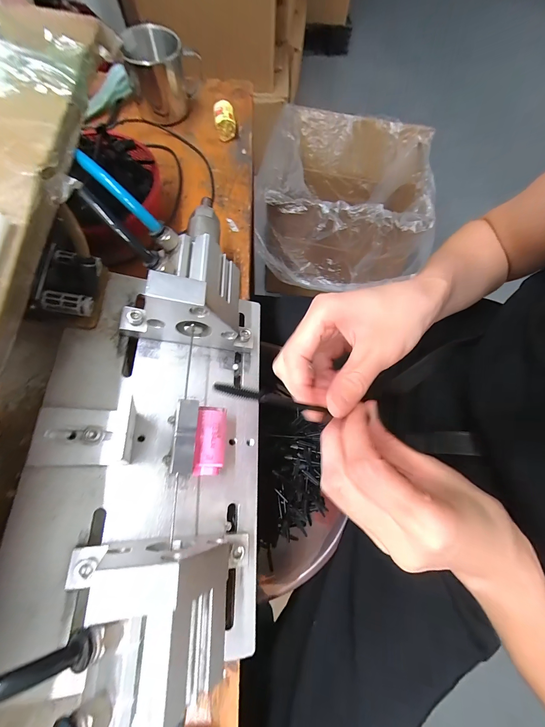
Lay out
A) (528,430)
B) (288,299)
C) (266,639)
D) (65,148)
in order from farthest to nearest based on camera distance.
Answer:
1. (288,299)
2. (266,639)
3. (528,430)
4. (65,148)

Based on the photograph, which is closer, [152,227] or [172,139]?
[152,227]

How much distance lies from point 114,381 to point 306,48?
8.166 ft

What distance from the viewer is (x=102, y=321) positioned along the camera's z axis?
0.767 feet

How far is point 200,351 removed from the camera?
255 millimetres

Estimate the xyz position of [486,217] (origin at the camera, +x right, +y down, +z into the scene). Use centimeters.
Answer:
(22.8, -15.5, 30.9)

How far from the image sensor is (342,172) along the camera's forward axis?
95.1 cm

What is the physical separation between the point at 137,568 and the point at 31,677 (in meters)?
0.044

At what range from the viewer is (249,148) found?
0.389 metres

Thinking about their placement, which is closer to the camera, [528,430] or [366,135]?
[528,430]

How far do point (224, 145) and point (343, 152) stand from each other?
2.266 ft

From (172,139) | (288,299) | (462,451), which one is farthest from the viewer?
(288,299)

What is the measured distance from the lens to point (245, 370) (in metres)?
0.264

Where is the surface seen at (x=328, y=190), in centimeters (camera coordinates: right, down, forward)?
(19.4, -59.6, 100.4)

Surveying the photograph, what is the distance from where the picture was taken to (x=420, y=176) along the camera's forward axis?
78.2 centimetres

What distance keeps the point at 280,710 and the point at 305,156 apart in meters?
1.172

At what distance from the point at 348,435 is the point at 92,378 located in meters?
0.187

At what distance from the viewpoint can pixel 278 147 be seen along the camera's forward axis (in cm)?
74.6

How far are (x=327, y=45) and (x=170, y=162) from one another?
2.065m

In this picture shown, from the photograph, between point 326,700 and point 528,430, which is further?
point 326,700

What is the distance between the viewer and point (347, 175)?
0.960 m

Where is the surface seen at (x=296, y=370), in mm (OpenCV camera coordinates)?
(15, 4, 177)

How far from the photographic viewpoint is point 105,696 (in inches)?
5.02
